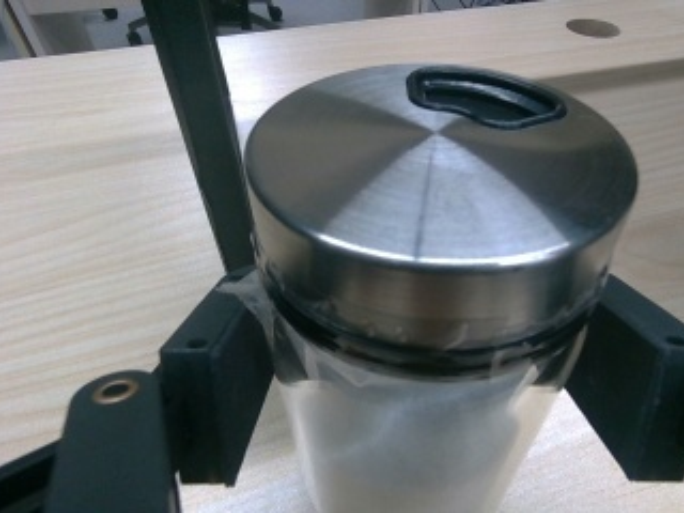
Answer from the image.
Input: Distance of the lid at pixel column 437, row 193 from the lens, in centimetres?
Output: Estimated at 6.0 centimetres.
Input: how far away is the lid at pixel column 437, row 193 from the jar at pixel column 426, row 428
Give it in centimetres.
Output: Approximately 3.5 centimetres.
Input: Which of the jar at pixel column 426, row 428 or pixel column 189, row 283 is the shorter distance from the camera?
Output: Looks like the jar at pixel column 426, row 428.
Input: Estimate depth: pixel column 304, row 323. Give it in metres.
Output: Pixel column 304, row 323 sits about 0.064 metres away.
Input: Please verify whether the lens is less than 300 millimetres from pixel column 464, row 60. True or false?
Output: false
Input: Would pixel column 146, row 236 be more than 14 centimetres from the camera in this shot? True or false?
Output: true
